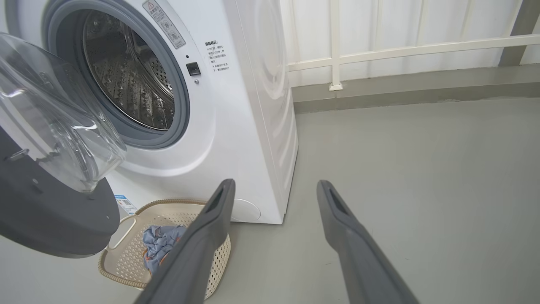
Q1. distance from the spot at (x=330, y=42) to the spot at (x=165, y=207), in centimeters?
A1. around 106.2 cm

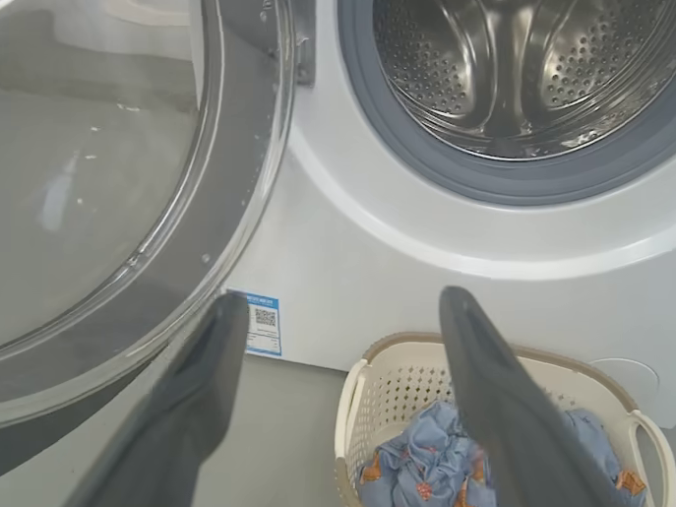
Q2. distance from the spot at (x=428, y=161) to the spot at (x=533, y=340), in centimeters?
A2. around 24.3 cm

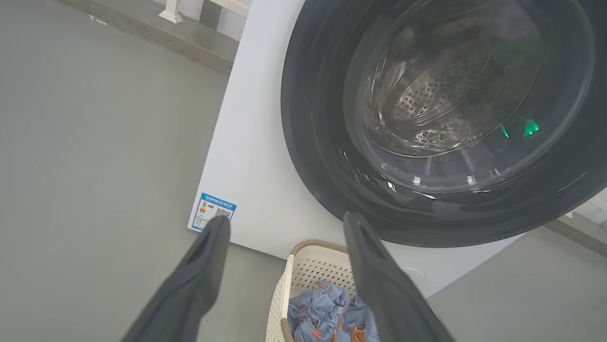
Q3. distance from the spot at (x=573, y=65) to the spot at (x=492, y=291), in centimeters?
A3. around 80.1 cm

